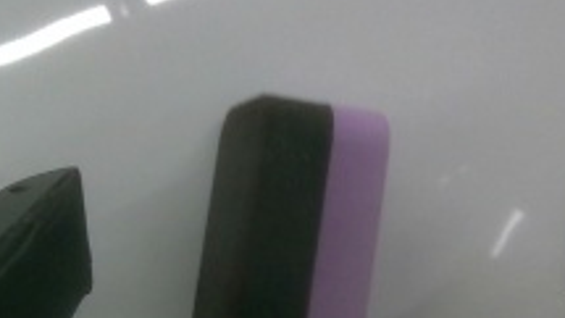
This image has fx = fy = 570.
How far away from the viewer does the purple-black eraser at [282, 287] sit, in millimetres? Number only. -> 119
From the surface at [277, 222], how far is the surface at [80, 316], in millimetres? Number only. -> 64
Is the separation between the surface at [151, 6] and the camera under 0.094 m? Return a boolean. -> False
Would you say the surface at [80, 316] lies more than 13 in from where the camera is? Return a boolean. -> False
